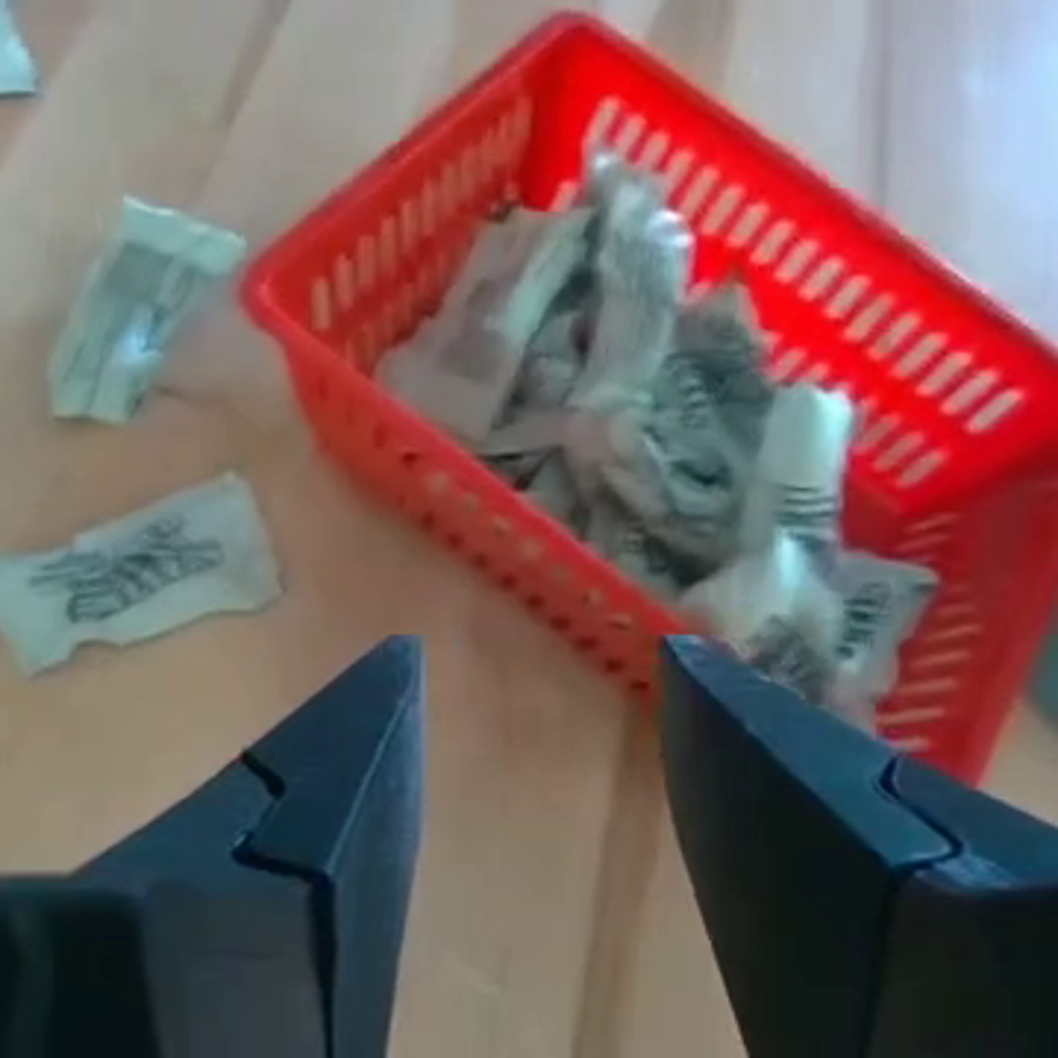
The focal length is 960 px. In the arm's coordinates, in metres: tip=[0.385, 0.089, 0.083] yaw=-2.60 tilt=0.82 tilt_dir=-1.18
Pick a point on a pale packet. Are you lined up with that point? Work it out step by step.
Pale packet: at (171, 562)
Going straight down, the gripper lands at: (449, 814)
Error right in the image ≈ -0.058 m
Error up in the image ≈ 0.045 m
Image right, in the arm's axes = (cos(yaw), sin(yaw)) = (cos(-2.60), sin(-2.60)) = (-0.857, -0.516)
Image up, in the arm's axes = (-sin(yaw), cos(yaw)) = (0.516, -0.857)
Move = error right × image right + error up × image up = -0.058 × (-0.857, -0.516) + 0.045 × (0.516, -0.857) = (0.073, -0.009) m
New position = tip + move = (0.385, 0.089) + (0.073, -0.009) = (0.458, 0.080) m
Length of the move = √(0.073² + (-0.009)²) = 0.074 m
Lined up (within 0.02 m)? 0.074 ≥ 0.02, so no
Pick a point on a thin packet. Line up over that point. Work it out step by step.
Thin packet: at (171, 254)
Going straight down, the gripper lands at: (449, 814)
Error right in the image ≈ -0.066 m
Error up in the image ≈ 0.117 m
Image right, in the arm's axes = (cos(yaw), sin(yaw)) = (cos(-2.60), sin(-2.60)) = (-0.857, -0.516)
Image up, in the arm's axes = (-sin(yaw), cos(yaw)) = (0.516, -0.857)
Move = error right × image right + error up × image up = -0.066 × (-0.857, -0.516) + 0.117 × (0.516, -0.857) = (0.117, -0.066) m
New position = tip + move = (0.385, 0.089) + (0.117, -0.066) = (0.502, 0.023) m
Length of the move = √(0.117² + (-0.066)²) = 0.134 m
Lined up to begin with (within 0.02 m)? 0.134 ≥ 0.02, so no
